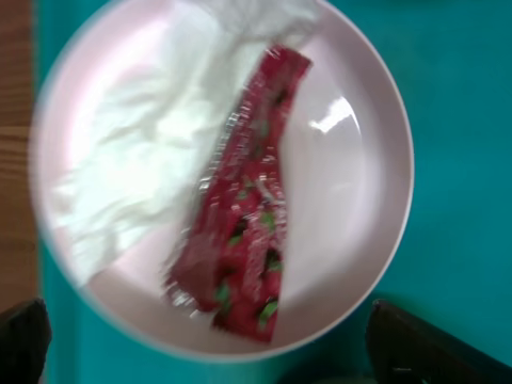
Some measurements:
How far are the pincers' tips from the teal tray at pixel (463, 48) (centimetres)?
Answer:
16.6
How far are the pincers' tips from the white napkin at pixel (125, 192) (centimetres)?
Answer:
12.5
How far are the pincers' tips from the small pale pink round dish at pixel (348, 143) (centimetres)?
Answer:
11.6
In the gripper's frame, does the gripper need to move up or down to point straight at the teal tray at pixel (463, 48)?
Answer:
up
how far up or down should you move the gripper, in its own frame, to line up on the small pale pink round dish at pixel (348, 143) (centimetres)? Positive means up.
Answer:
2.2
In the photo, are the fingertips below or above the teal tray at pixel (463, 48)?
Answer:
below
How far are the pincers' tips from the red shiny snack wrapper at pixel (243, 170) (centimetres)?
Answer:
8.6
